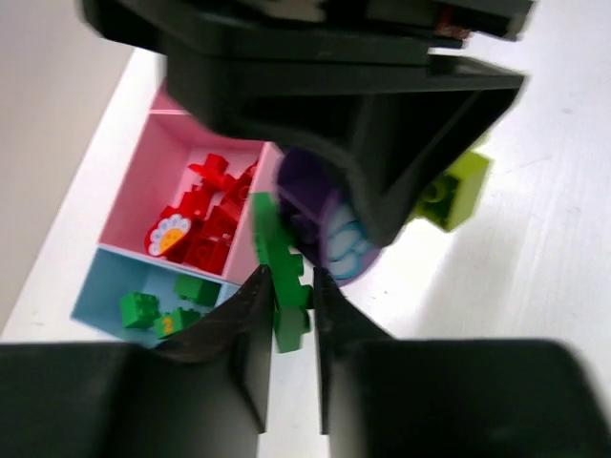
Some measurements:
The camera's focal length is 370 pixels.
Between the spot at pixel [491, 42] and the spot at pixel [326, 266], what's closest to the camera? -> spot at pixel [326, 266]
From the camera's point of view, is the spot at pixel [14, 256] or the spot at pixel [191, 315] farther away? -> spot at pixel [14, 256]
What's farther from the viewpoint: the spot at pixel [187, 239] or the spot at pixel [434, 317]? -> spot at pixel [187, 239]
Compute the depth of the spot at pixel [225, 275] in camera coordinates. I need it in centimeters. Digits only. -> 29.0
